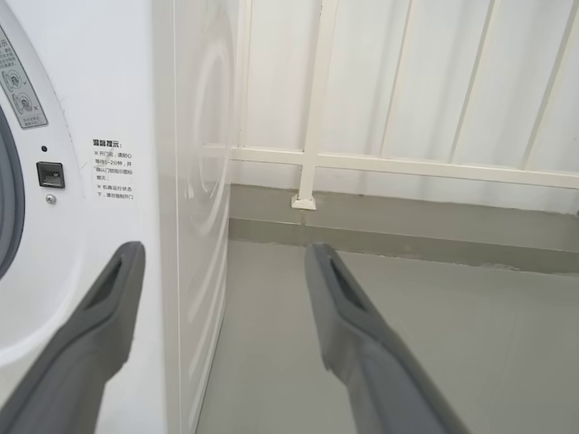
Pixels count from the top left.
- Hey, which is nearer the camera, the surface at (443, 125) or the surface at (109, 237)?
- The surface at (109, 237)
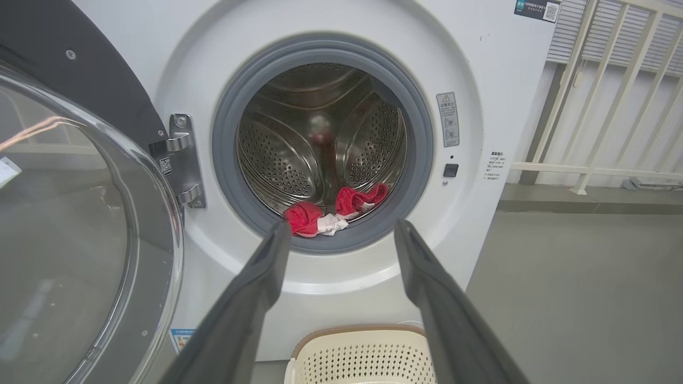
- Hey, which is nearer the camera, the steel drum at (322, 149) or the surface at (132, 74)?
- The surface at (132, 74)
